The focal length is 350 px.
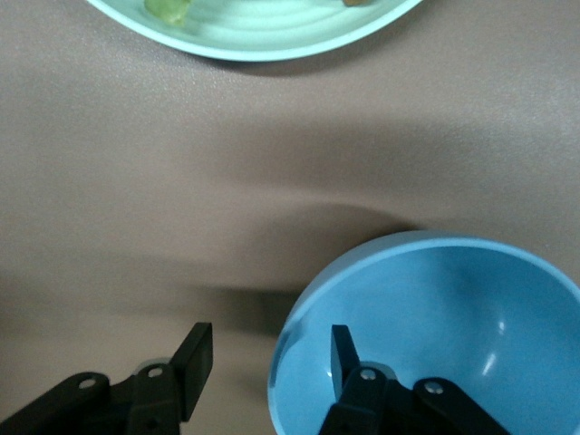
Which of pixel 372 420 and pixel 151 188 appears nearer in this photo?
pixel 372 420

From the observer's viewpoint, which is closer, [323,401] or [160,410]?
[160,410]

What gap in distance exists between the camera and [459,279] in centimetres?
17.9

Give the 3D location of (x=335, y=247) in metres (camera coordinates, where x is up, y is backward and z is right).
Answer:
(-0.014, -0.184, 0.022)

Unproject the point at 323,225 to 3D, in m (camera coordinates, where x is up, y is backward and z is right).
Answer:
(-0.002, -0.181, 0.016)

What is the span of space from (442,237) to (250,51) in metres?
0.10

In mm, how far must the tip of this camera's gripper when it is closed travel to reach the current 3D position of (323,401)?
42

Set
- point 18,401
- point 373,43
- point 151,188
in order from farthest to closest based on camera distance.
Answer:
point 18,401, point 151,188, point 373,43

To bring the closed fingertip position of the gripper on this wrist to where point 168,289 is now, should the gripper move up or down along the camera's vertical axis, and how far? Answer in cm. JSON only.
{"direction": "up", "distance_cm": 2.5}

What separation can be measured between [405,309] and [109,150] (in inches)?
6.79

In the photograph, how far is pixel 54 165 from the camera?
0.17m

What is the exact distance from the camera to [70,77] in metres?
0.16

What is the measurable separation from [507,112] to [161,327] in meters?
0.21

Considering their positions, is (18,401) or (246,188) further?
(18,401)

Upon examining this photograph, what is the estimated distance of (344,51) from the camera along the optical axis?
0.16 meters

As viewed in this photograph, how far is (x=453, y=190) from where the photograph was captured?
0.572 feet

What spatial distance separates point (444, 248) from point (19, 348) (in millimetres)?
245

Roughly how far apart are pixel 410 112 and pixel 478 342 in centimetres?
12.6

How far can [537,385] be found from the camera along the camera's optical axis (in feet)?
0.54

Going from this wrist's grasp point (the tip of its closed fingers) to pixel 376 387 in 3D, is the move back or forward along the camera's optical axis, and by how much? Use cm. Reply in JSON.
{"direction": "back", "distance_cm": 5.6}

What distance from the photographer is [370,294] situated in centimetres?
18.7

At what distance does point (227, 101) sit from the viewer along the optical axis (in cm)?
16.3

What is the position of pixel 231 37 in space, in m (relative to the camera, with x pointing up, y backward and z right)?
(0.075, -0.142, -0.025)

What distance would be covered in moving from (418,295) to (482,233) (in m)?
0.05

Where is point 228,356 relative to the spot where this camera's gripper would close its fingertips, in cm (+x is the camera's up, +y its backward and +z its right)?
(-1.7, -4.1, -2.7)

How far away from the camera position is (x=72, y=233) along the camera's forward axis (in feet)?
0.60

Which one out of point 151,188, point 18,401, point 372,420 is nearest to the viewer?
point 372,420
